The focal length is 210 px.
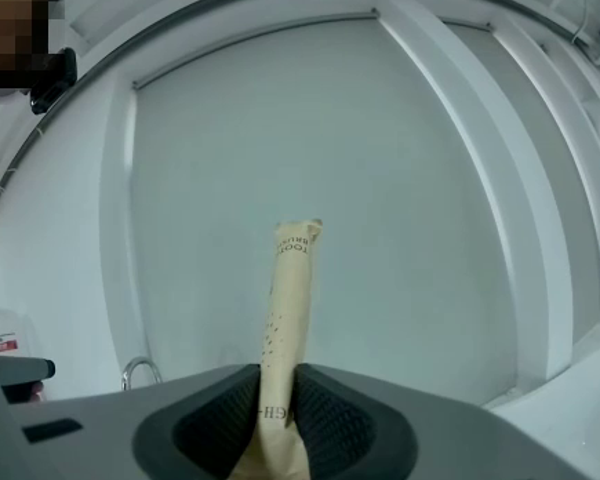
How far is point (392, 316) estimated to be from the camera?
65.5 centimetres

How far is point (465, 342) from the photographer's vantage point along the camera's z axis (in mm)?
616

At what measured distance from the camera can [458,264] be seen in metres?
0.67

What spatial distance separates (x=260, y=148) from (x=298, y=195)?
26.4 cm

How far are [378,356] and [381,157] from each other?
2.368ft

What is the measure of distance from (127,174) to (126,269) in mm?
505

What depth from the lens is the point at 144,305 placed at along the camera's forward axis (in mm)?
721

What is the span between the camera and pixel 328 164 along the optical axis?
772mm

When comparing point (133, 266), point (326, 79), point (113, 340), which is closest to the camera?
point (113, 340)

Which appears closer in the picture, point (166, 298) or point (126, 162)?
point (166, 298)

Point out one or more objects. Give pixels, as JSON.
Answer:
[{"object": "packet", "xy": [290, 309]}]

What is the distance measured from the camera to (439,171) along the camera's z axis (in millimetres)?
743

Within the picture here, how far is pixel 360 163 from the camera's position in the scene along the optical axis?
0.77 metres

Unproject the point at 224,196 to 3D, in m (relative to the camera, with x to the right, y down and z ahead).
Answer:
(-0.293, -0.174, 0.779)

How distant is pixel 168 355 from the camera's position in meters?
0.67

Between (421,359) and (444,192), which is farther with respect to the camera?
(444,192)

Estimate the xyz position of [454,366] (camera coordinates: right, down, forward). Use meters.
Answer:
(0.589, 0.447, 0.602)

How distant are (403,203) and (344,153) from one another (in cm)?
28.6
